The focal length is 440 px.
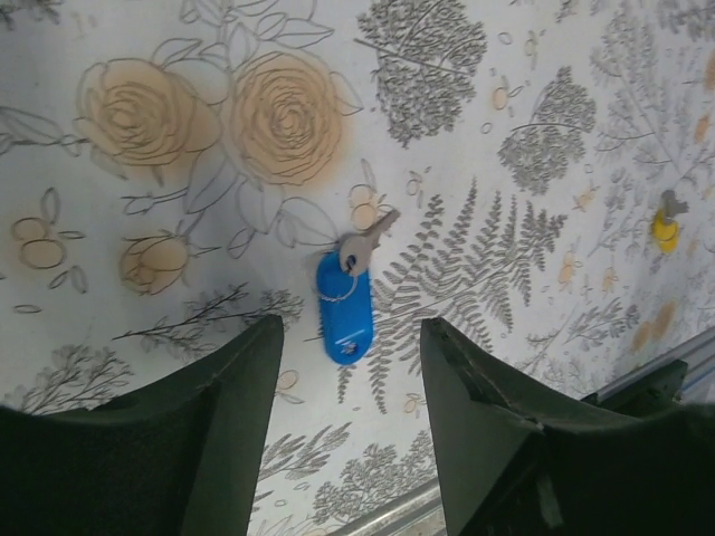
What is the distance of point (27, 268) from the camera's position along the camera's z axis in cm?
10.5

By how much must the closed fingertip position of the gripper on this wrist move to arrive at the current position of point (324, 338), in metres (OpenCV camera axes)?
(-0.010, 0.006, 0.015)

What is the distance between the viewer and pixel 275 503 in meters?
0.176

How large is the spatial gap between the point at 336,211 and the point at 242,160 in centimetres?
3.8

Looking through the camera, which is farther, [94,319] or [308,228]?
[308,228]

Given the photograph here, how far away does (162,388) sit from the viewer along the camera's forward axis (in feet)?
0.276

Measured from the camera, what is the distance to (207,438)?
79 mm

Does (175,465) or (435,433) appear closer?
(175,465)

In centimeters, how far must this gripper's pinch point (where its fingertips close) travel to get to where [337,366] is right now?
3.1

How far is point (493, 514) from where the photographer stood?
76 millimetres

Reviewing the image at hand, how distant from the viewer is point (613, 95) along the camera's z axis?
0.754 ft

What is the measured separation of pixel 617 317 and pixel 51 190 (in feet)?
1.133

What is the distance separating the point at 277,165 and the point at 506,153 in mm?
111

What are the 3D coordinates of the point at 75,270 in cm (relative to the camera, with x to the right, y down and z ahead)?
(-7.4, -0.1, 11.1)

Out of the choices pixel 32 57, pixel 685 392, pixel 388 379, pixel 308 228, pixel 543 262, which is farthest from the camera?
pixel 685 392

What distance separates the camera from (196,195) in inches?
4.84

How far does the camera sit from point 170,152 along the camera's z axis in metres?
0.116

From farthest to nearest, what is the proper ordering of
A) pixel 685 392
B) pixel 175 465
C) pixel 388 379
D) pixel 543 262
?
pixel 685 392 > pixel 543 262 > pixel 388 379 > pixel 175 465

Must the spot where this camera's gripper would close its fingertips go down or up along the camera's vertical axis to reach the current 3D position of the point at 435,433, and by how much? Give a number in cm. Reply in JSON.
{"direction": "down", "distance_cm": 3.0}

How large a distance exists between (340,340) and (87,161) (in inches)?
3.92

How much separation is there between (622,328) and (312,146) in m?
0.302

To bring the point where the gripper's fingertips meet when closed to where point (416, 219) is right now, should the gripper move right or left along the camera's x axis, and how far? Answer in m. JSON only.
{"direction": "right", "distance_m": 0.026}

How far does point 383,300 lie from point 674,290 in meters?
0.330

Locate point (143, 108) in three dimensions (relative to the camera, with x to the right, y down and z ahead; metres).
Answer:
(-0.055, -0.042, 0.109)

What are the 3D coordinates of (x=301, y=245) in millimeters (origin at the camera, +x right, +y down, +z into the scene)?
(-20, -10, 147)

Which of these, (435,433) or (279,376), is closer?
(435,433)

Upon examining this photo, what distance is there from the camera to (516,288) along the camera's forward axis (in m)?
0.230
